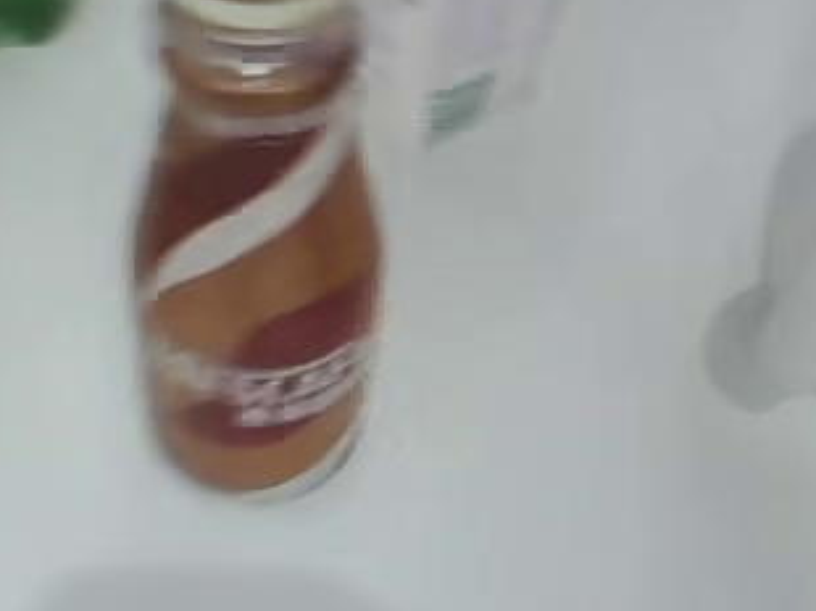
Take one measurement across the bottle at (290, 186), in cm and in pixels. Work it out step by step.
Physical size ≈ 4.1 cm
Edge pixels: (148, 186), (369, 186)
Size in pixels = 369 − 148 = 221 px
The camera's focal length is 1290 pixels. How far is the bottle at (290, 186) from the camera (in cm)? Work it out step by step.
Depth = focal length × physical size ÷ size in pixels = 1290 × 4.1 ÷ 221 = 23.9 cm
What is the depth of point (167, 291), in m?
0.248
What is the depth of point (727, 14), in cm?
40.5
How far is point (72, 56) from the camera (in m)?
0.402
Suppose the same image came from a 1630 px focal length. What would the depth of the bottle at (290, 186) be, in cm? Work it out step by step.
Depth = focal length × physical size ÷ size in pixels = 1630 × 4.1 ÷ 221 = 30.2 cm
